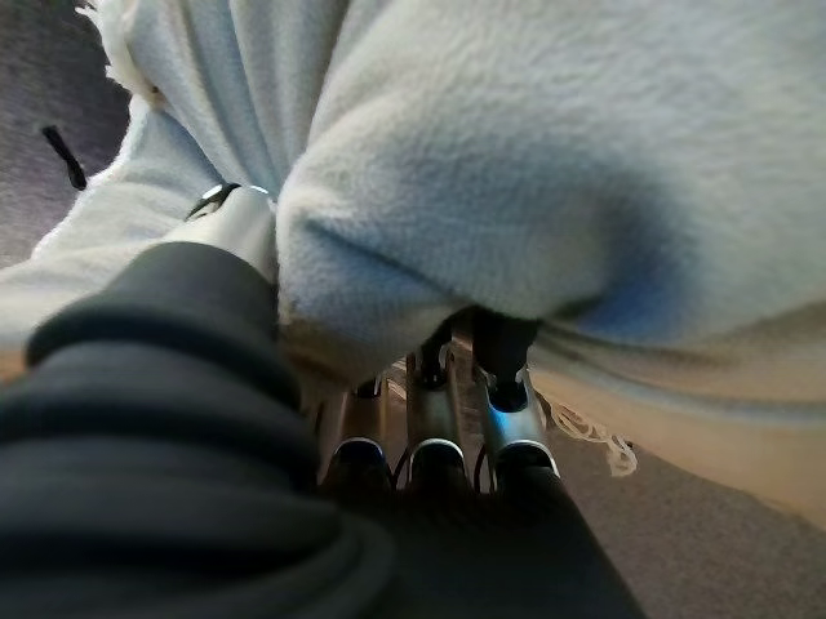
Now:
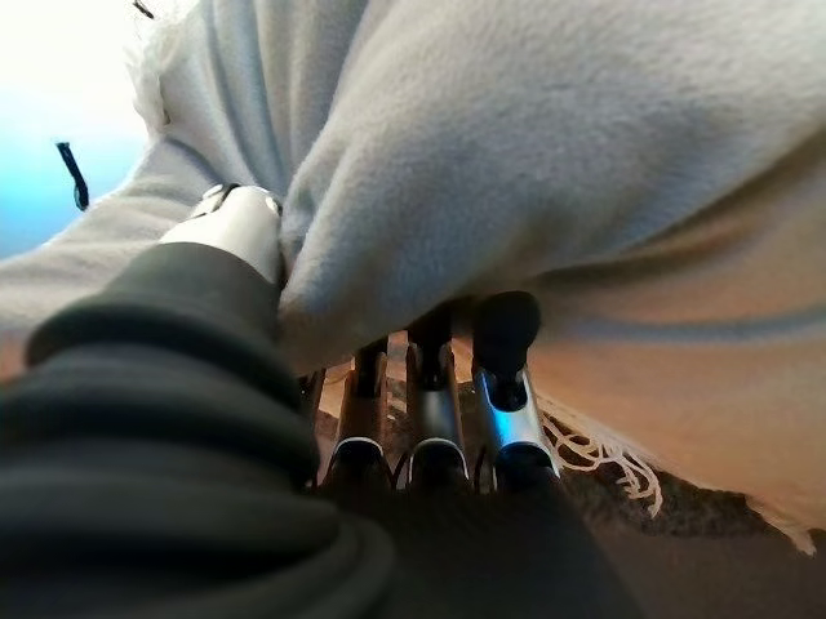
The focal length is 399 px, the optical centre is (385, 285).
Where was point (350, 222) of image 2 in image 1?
moved
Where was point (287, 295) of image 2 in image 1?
moved
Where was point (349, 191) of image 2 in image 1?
moved
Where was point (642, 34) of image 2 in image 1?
out of view
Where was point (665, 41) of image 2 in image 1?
out of view
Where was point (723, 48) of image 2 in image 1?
out of view
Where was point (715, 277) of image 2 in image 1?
out of view
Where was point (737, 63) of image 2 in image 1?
out of view
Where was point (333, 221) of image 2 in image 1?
moved
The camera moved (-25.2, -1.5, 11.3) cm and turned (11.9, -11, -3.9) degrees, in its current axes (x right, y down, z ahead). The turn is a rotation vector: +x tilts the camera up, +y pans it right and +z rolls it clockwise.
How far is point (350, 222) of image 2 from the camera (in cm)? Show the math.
Same point in image 1: it moved, so can't triangulate
Depth ≈ 7.2 cm
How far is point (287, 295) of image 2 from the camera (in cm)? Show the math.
Same point in image 1: it moved, so can't triangulate
Depth ≈ 7.7 cm
